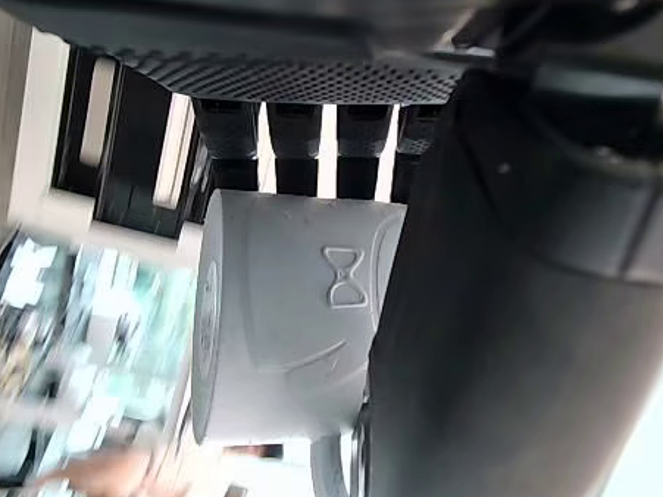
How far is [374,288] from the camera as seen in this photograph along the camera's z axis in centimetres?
11.8

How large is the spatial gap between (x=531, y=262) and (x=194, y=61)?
0.067 m

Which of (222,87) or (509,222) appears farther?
(222,87)

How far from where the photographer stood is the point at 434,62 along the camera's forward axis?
6.1 centimetres

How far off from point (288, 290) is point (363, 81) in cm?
5.7

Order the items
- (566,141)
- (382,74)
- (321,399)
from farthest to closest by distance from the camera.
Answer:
(321,399)
(382,74)
(566,141)

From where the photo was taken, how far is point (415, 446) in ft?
0.212

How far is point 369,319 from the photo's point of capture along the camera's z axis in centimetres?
11.4

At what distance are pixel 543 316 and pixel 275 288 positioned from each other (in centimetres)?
7.7

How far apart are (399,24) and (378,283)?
0.077 m

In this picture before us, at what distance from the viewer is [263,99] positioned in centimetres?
10.1

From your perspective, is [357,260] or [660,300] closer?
[660,300]

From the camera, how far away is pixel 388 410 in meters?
0.069

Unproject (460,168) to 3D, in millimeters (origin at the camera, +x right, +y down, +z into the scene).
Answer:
(15, -9, 49)

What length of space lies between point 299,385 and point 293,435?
1.4cm

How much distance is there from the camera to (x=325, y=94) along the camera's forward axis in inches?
3.66

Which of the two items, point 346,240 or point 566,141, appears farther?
point 346,240

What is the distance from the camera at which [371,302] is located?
11.6 cm

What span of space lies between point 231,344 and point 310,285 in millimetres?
25

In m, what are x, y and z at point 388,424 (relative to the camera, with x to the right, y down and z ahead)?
(0.009, 0.027, 0.070)

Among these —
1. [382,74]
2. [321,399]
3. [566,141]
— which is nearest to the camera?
[566,141]

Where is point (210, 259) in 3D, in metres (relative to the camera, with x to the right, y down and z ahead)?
(-0.036, 0.003, 0.134)

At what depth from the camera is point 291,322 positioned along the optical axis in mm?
113
